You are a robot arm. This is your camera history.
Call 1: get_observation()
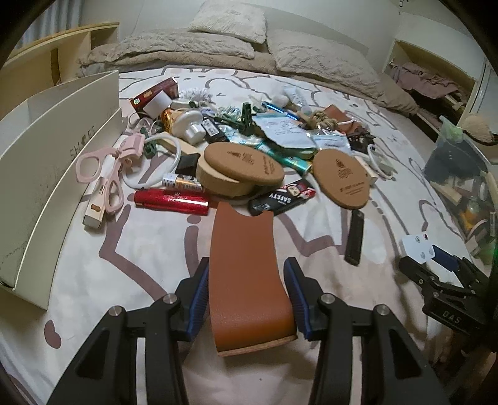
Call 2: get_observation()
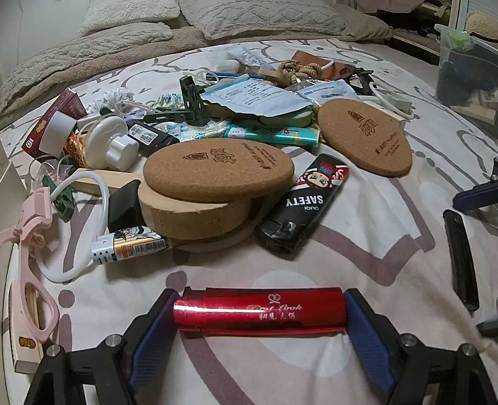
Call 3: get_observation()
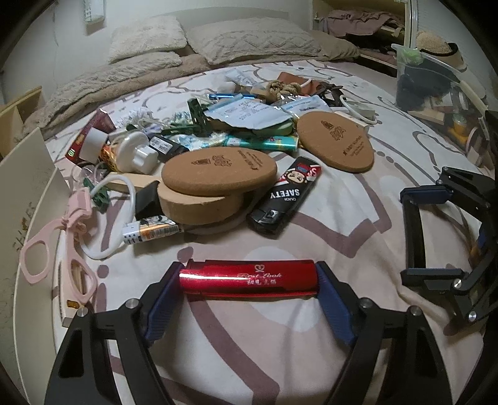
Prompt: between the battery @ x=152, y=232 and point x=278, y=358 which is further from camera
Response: The battery @ x=152, y=232

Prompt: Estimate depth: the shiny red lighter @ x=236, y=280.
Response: 102 millimeters

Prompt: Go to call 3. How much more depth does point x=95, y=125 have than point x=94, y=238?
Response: 51 millimeters

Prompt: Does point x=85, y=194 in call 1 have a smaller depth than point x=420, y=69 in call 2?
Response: Yes

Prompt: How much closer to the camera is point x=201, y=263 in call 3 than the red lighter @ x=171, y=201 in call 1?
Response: 70 millimeters

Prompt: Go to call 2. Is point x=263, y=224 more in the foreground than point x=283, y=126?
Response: Yes

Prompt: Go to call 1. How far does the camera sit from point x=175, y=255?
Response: 152 millimeters

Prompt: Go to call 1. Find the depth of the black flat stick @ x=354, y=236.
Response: 186 millimeters

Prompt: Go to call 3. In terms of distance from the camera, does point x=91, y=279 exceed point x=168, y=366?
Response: Yes

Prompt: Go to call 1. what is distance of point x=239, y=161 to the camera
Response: 202 millimeters

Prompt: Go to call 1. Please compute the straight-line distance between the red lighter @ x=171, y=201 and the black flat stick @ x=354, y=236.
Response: 198 millimeters

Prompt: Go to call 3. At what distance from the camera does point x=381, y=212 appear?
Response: 133 millimeters

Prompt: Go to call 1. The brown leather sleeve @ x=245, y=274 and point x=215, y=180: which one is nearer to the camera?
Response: The brown leather sleeve @ x=245, y=274

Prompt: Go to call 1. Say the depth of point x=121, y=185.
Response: 191 millimeters

